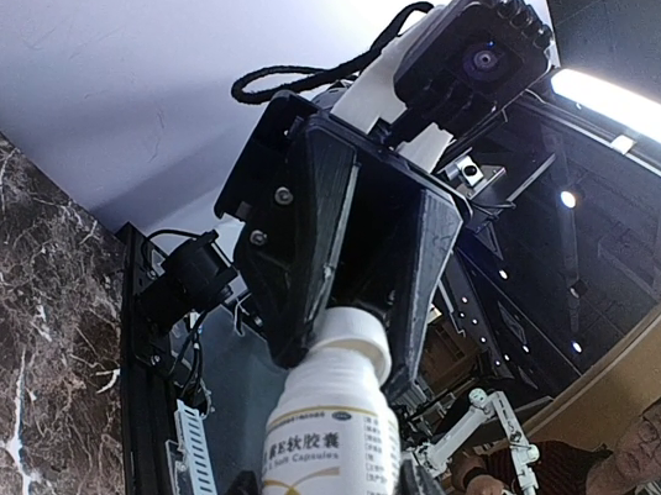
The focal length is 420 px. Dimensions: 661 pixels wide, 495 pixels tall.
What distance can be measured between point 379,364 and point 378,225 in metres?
0.073

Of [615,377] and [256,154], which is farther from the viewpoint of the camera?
[615,377]

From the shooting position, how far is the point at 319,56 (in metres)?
0.650

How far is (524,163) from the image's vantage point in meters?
0.769

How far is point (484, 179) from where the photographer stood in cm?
83.7

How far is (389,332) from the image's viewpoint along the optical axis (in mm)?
126

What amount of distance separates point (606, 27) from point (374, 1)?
267.7cm

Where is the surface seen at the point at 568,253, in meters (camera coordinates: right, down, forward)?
(2.449, 0.047, 3.894)

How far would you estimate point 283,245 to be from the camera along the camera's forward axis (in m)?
0.160

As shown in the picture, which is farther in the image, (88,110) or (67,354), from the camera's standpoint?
(88,110)

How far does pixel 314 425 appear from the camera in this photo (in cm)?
8.6

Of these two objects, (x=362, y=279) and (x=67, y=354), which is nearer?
(x=362, y=279)

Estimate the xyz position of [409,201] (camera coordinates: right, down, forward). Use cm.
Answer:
(3.1, -1.8, 16.4)

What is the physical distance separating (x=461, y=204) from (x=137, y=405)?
0.389 meters

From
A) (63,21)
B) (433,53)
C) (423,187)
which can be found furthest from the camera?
(63,21)

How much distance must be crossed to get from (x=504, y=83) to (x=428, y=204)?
2.07 inches

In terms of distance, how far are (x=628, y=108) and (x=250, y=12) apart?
1.988 feet

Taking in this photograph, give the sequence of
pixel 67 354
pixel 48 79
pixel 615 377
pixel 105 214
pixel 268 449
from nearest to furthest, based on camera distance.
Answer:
pixel 268 449
pixel 67 354
pixel 48 79
pixel 105 214
pixel 615 377

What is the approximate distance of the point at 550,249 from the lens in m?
4.192

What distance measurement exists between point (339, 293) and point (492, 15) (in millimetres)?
127

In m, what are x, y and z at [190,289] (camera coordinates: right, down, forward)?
(-0.168, 0.050, 0.492)

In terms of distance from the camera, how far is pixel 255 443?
0.558 m

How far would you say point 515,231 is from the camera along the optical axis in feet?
15.548
